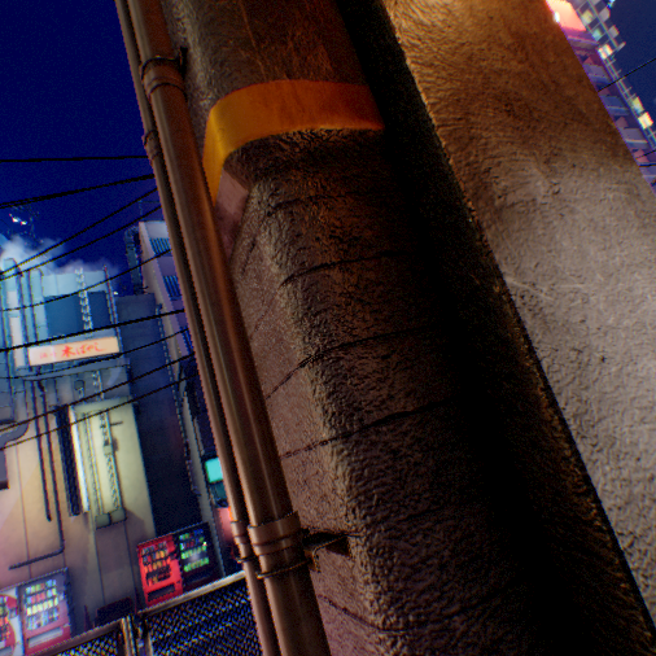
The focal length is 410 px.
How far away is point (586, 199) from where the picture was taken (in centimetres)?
233

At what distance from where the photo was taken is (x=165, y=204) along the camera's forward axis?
2856mm

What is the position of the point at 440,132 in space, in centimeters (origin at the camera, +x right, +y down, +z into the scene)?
(54, -94, 207)

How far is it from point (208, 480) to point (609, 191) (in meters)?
13.7

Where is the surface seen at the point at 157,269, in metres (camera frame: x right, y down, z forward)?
(-7.38, -2.51, 17.94)

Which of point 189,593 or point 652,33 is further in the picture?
point 652,33

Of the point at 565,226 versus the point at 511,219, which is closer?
the point at 511,219

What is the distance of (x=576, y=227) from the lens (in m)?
2.20

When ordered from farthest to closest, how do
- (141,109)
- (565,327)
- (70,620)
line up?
(70,620) → (141,109) → (565,327)

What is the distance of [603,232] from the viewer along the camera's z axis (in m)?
2.27

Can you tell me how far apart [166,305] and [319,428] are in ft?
50.1

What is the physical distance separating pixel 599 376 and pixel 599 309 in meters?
0.36

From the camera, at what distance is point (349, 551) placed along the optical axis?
1818 millimetres

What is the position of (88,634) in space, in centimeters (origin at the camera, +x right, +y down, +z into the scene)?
(-212, 273, 351)

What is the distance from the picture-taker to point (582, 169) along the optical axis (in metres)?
2.43

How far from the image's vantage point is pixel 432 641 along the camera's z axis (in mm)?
1593

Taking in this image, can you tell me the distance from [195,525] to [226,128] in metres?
14.3

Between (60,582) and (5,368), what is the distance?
23.3 ft

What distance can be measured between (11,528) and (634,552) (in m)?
16.6

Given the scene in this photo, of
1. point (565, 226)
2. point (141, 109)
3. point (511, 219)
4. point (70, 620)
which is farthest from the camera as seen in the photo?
point (70, 620)

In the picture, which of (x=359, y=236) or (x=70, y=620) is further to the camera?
(x=70, y=620)

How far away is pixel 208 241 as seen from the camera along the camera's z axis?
7.24ft

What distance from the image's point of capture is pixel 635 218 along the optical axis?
8.01 feet
